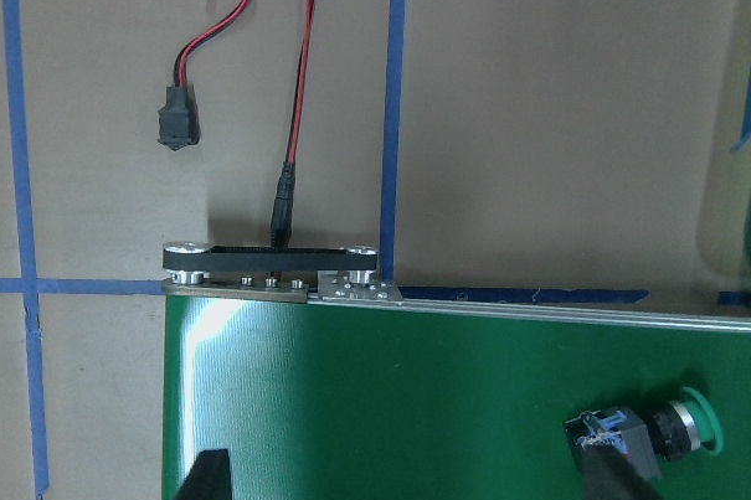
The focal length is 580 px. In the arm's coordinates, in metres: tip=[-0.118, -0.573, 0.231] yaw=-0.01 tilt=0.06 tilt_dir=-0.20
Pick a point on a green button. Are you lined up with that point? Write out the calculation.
Green button: at (652, 431)
Spot straight below the gripper: (364, 318)
Error right in the picture: about 0.163 m
Error up in the picture: about -0.069 m
Picture right, in the arm's axes = (cos(yaw), sin(yaw)) = (cos(-0.01), sin(-0.01)) = (1.000, -0.010)
Picture up, in the arm's axes = (-sin(yaw), cos(yaw)) = (0.010, 1.000)
Move = error right * picture right + error up * picture up = 0.163 * (1.000, -0.010) + (-0.069) * (0.010, 1.000) = (0.162, -0.071) m
Target = tip + move = (-0.118, -0.573) + (0.162, -0.071) = (0.044, -0.644) m
Distance to move = sqrt(0.162^2 + (-0.071)^2) = 0.177 m
Lined up (within 0.02 m)? 0.177 >= 0.02, so no
